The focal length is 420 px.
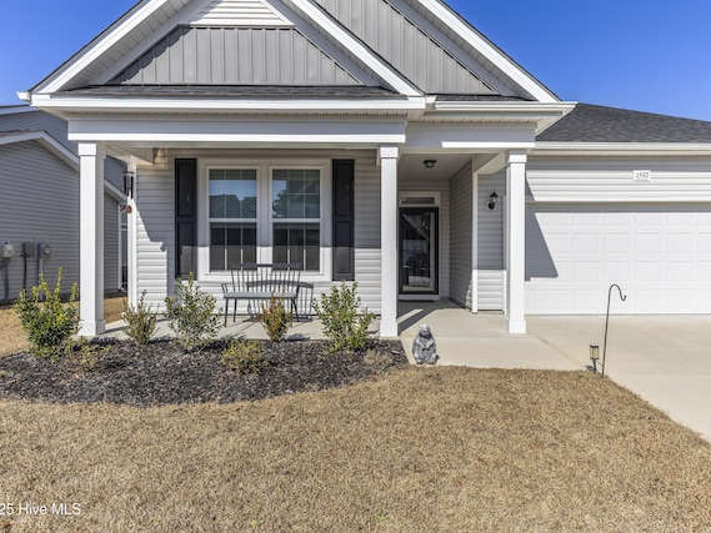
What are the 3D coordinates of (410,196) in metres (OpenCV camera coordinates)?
(1.23, -1.56, 9.40)

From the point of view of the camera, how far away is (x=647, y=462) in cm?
248

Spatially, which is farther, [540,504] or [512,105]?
[512,105]

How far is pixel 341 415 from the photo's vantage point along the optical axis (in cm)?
321

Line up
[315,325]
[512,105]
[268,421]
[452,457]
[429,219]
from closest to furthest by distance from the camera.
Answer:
[452,457], [268,421], [512,105], [315,325], [429,219]

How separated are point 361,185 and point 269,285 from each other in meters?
2.35

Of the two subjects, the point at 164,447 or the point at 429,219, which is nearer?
the point at 164,447

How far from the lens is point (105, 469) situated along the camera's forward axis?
97.3 inches

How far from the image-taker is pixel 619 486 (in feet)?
7.39

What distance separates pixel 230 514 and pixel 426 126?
16.9 feet

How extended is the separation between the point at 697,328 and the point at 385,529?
22.4 ft

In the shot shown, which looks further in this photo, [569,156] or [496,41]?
[569,156]

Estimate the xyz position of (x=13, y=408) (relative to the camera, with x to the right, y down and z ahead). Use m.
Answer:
(-2.70, 1.12, 3.43)

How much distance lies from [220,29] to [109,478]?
230 inches

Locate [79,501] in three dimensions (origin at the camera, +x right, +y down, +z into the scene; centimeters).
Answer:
(-140, 119, 219)

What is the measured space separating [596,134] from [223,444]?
823 cm

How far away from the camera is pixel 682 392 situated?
3.66 metres

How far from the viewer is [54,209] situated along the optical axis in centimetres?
1160

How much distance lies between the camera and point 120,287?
1343 cm

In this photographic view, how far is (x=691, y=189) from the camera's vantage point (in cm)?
751

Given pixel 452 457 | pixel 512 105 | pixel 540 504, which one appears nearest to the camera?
pixel 540 504

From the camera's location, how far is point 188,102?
5.32 metres

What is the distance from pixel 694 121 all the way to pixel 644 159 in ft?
9.04
